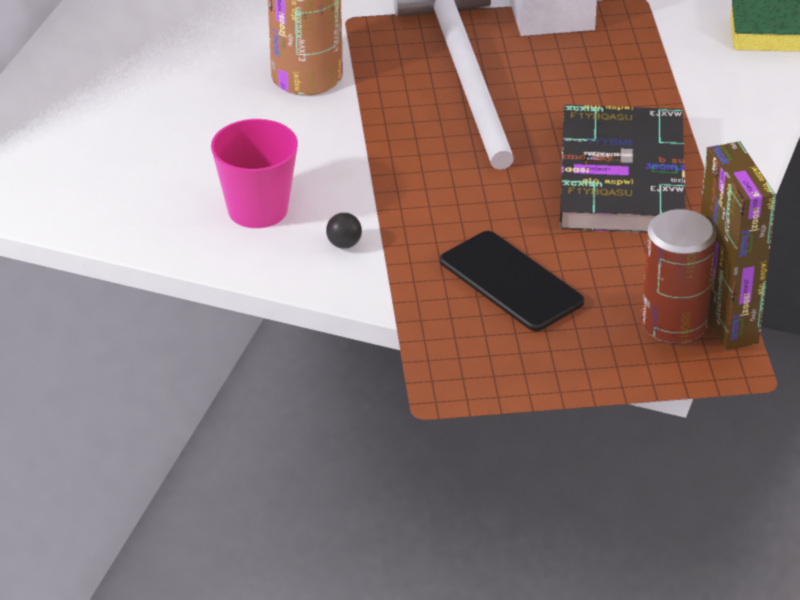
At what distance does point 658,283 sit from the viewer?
243.3cm

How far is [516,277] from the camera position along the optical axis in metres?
2.543

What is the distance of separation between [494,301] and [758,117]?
0.436m

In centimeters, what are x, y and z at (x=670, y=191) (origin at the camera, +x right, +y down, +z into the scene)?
(28.2, -11.3, 262.4)

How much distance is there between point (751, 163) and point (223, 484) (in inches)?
56.38

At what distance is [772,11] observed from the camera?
9.419ft

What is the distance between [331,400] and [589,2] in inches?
42.39

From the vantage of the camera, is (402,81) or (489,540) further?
(489,540)

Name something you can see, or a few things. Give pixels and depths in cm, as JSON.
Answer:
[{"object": "ball", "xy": [343, 230], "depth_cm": 256.7}, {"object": "cup", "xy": [255, 170], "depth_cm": 255.4}]

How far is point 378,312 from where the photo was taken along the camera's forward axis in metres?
2.516

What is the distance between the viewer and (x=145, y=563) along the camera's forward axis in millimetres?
3516

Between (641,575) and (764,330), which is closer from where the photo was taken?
(641,575)

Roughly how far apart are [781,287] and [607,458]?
0.407 metres

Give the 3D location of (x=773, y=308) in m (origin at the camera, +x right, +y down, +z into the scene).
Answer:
(0.573, 0.013, 3.864)

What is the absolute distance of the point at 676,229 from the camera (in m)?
2.419

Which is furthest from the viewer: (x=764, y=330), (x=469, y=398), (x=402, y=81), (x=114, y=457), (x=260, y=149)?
(x=764, y=330)

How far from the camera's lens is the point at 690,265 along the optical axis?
2408mm

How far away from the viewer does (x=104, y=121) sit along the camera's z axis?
2764 millimetres
